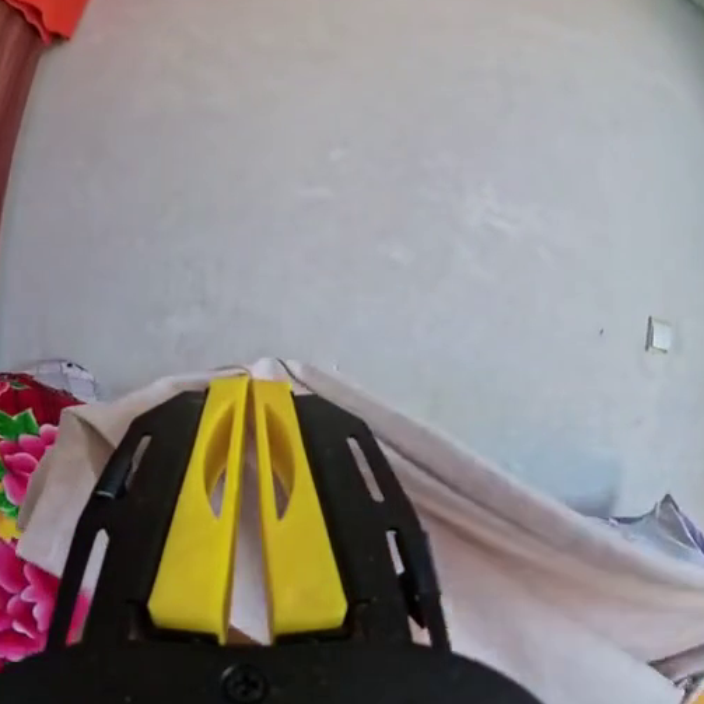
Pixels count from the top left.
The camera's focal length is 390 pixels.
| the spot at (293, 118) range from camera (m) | 0.959 |
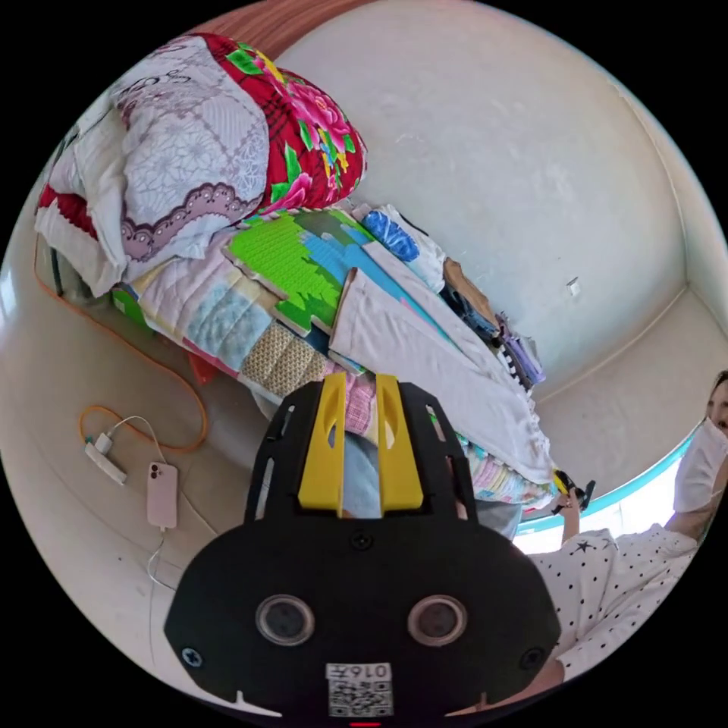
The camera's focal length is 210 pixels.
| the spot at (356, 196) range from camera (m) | 0.808 |
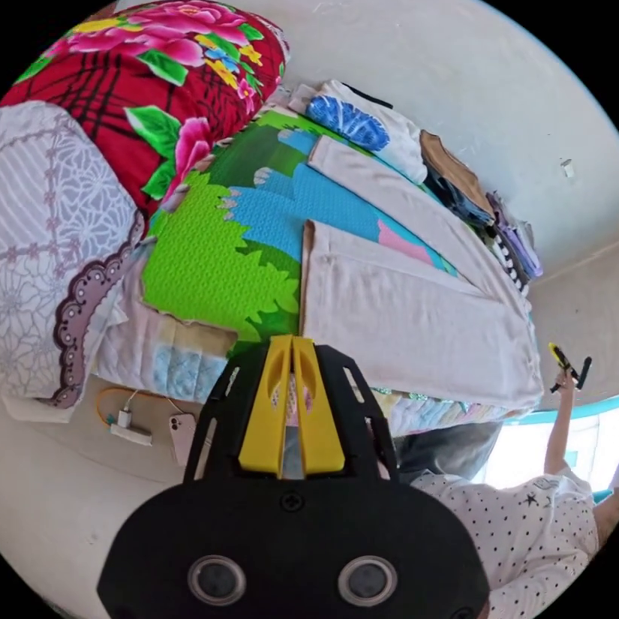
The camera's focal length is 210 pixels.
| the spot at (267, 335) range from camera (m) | 0.193 |
